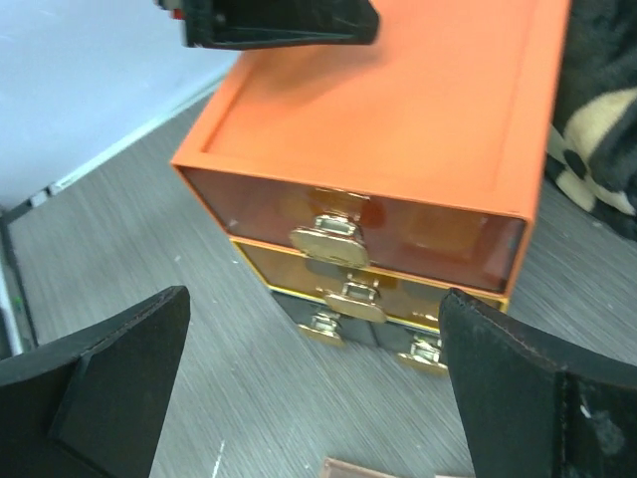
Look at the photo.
<question>Distance of pixel x=120, y=122 from the lens? Round it. Write numbers in words.</question>
<answer>sixty-five centimetres</answer>
<question>What's the camera depth reading for pixel x=339, y=100? Round it. Write numbers in words.</question>
<answer>twenty centimetres</answer>
<question>In this picture, how far from the camera is pixel x=127, y=39? Round it. Write numbers in words.</question>
<answer>fifty-eight centimetres</answer>
<question>Find the distance between pixel x=577, y=148 and the camera. Round it. Write numbers in words.</question>
<answer>thirty-three centimetres</answer>
<question>Estimate how far from the lens pixel x=374, y=259 is. Round it. Write numbers in words.</question>
<answer>twenty-two centimetres</answer>
